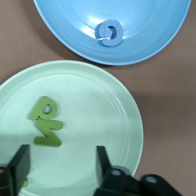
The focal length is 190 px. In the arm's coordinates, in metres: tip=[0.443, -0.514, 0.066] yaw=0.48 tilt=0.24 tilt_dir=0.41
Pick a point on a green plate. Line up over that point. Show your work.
Green plate: pixel (121, 116)
Going straight down, the gripper lands at: (53, 135)
Offset right in the picture ≈ 0.091 m
Offset up in the picture ≈ 0.016 m
Picture right, in the arm's axes = (cos(yaw), sin(yaw)) = (cos(0.48), sin(0.48)) = (0.887, 0.462)
Picture up, in the arm's axes = (-sin(yaw), cos(yaw)) = (-0.462, 0.887)
Move = offset right × picture right + offset up × picture up = 0.091 × (0.887, 0.462) + 0.016 × (-0.462, 0.887) = (0.073, 0.056) m
Target = tip + move = (0.443, -0.514) + (0.073, 0.056) = (0.516, -0.458) m
Distance to move = √(0.073² + 0.056²) = 0.092 m
Lined up to begin with (within 0.02 m)? 0.092 ≥ 0.02, so no
